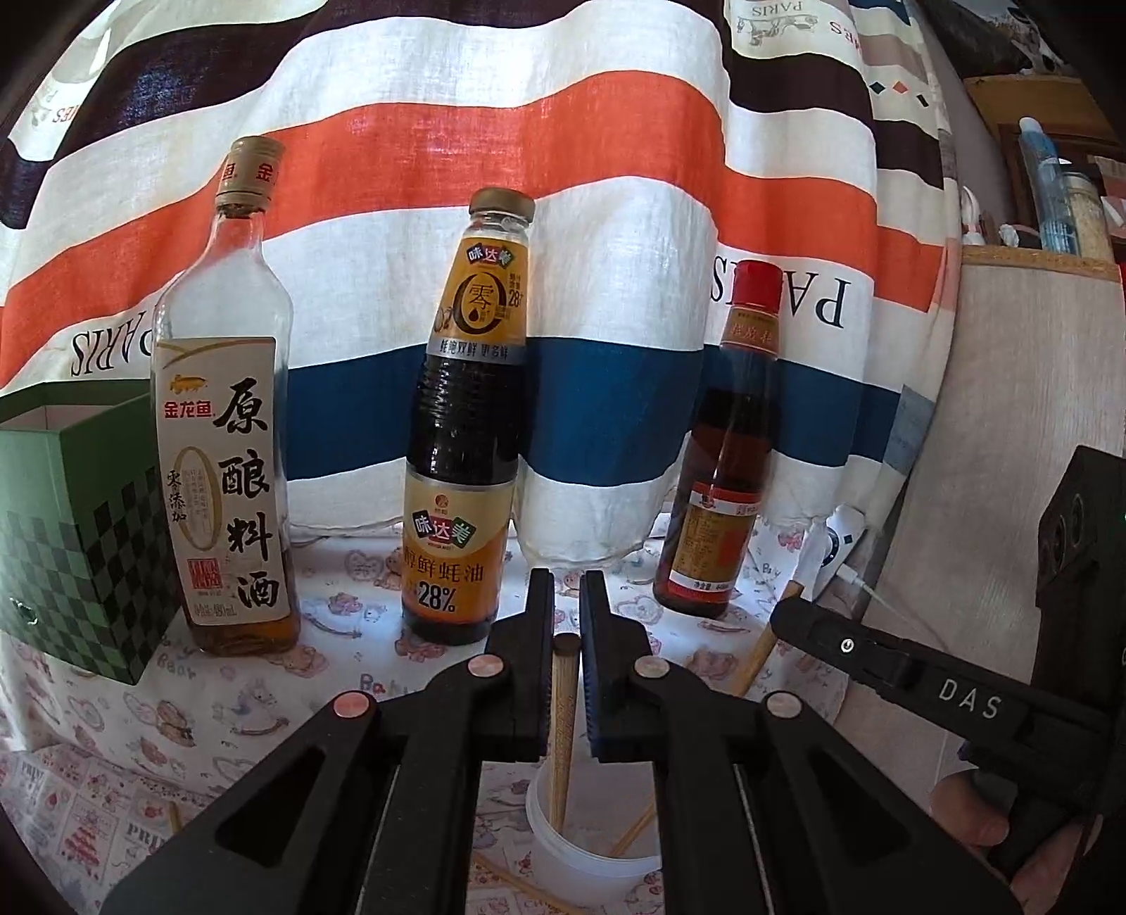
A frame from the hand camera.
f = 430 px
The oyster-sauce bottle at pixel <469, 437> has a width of 2.3 inches.
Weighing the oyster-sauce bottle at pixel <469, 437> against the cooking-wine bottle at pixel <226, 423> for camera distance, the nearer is the cooking-wine bottle.
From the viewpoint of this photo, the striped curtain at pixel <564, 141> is 6.7 inches away.
